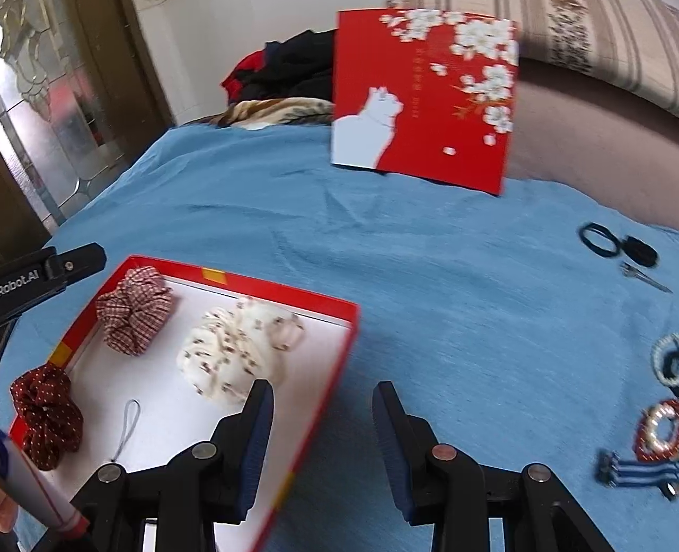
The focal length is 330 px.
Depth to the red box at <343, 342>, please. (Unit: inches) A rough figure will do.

Around 9 in

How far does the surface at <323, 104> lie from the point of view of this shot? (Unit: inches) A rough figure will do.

Around 21 in

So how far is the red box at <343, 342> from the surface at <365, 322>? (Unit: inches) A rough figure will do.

Around 1 in

